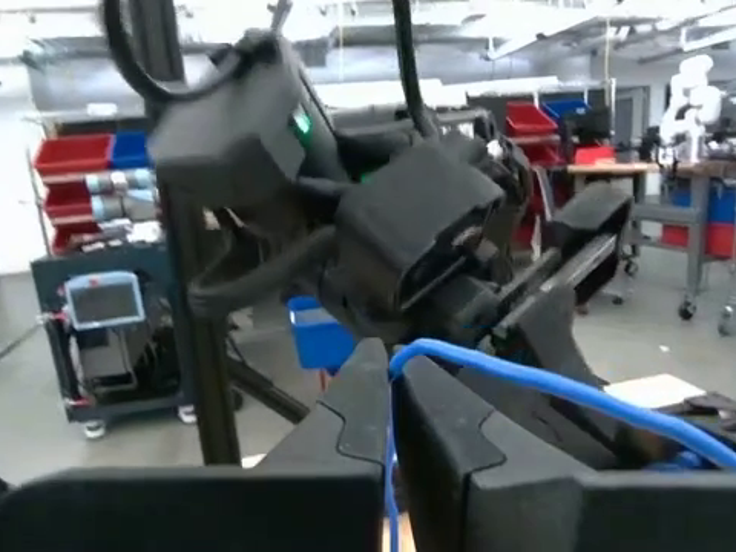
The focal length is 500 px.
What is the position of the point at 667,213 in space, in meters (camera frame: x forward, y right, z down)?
(3.288, 1.930, -0.400)

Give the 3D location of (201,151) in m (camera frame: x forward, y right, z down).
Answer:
(0.177, -0.061, -0.045)

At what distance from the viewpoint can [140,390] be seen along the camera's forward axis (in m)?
2.341

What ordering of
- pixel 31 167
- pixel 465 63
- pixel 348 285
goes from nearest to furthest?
pixel 348 285, pixel 31 167, pixel 465 63

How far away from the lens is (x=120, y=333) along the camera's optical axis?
2.232 metres

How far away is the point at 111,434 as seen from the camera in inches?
88.10

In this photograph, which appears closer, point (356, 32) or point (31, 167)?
point (31, 167)

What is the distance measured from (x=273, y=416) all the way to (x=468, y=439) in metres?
2.392

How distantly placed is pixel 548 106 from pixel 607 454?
5.225 meters

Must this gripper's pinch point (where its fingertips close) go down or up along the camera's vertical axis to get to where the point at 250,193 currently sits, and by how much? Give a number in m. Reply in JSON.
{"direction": "up", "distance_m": 0.050}

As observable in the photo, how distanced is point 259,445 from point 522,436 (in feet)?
7.209

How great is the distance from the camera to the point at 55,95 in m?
4.658

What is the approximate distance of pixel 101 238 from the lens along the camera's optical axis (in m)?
2.166

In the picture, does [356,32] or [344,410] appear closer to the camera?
[344,410]

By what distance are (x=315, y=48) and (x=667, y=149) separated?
10.375 ft

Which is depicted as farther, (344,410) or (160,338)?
(160,338)

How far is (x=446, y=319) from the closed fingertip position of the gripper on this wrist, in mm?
79

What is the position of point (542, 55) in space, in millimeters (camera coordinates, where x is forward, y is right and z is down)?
(5243, 1801, -2288)

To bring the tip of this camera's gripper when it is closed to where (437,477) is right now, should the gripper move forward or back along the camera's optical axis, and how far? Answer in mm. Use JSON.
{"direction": "back", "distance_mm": 39}

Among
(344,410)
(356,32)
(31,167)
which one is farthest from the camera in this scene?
(356,32)

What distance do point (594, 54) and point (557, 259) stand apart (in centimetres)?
603.2

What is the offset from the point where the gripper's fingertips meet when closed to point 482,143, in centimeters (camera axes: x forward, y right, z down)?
(6.1, 3.4, -6.4)

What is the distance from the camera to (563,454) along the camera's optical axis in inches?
2.47

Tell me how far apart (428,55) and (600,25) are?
182.8cm

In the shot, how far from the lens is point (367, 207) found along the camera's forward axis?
0.162m

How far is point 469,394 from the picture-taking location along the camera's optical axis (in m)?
0.080

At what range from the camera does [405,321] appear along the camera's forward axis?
190mm
